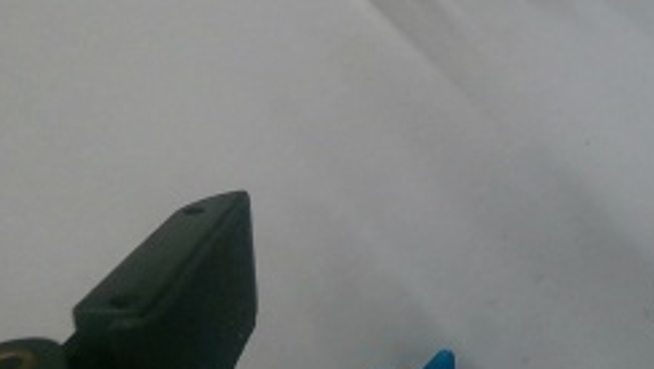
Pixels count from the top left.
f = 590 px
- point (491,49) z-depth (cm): 18
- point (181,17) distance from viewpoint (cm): 19
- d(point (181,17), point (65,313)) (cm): 10
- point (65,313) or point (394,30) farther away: point (394,30)
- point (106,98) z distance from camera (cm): 18
